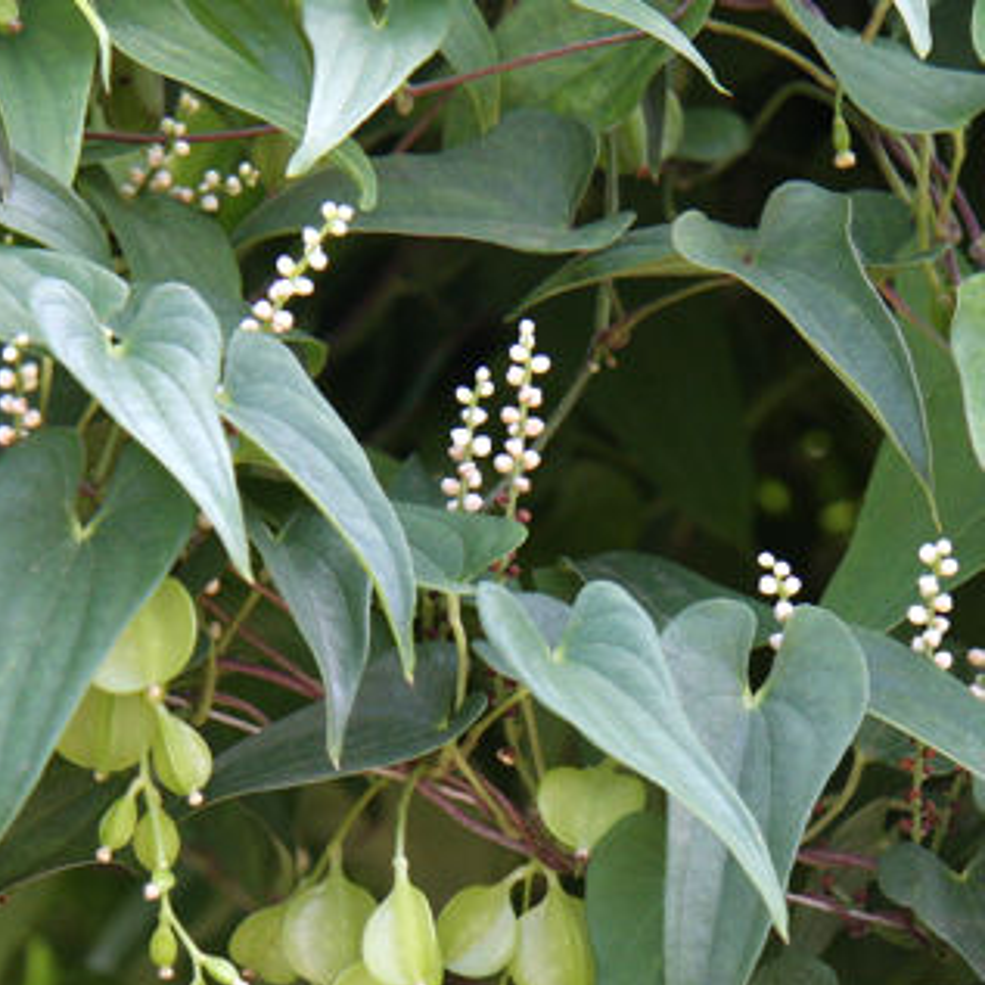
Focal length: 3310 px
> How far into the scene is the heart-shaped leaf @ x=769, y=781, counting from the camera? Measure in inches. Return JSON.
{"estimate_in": 19.5}
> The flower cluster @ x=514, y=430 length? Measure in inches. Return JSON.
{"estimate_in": 1.3}
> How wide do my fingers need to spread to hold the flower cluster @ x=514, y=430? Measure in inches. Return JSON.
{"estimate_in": 0.5}
